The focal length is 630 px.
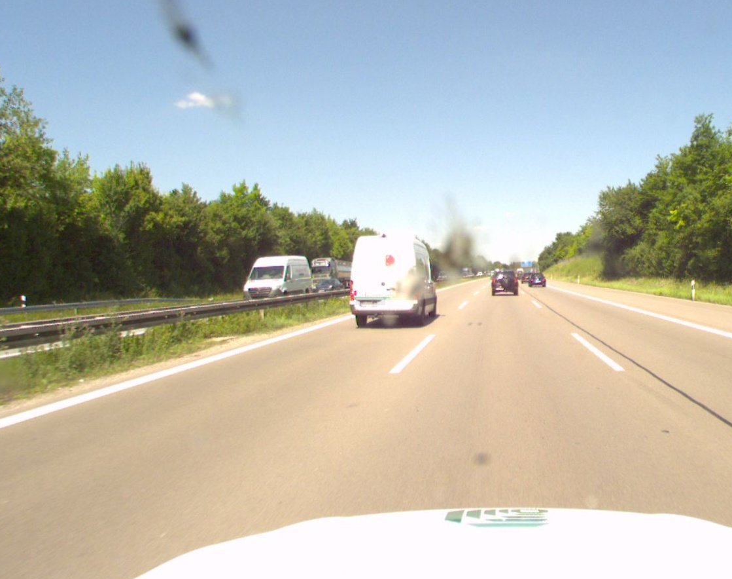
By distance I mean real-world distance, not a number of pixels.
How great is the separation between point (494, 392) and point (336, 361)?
4134 millimetres

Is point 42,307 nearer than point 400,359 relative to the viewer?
No

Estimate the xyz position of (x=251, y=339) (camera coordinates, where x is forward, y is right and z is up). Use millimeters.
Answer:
(15962, -2520, -1166)

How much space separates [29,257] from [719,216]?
4248cm

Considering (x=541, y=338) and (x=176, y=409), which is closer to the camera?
(x=176, y=409)

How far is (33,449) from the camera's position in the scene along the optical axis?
6368 mm

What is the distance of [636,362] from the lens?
9.56 metres

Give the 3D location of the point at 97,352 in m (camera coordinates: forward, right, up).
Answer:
(12.42, -4.55, -1.07)

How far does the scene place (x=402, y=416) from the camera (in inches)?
268

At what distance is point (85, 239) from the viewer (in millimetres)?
49549

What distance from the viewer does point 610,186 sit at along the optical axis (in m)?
72.7

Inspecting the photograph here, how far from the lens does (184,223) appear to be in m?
61.7

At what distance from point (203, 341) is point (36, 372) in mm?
4311

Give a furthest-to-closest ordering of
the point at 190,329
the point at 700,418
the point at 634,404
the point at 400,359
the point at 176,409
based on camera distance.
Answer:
1. the point at 190,329
2. the point at 400,359
3. the point at 176,409
4. the point at 634,404
5. the point at 700,418

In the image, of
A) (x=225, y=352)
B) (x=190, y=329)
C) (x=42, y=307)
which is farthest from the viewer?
(x=42, y=307)

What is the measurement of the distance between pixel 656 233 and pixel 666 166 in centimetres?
728

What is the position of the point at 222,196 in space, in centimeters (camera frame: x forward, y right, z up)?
(7543, -1521, 1036)

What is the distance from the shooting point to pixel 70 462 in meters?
5.90

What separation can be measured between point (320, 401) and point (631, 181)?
228ft

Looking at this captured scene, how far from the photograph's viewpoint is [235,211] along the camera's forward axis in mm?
74041

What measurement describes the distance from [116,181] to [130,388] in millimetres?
47939

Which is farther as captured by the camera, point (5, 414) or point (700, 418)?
point (5, 414)

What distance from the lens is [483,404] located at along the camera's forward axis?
725 cm
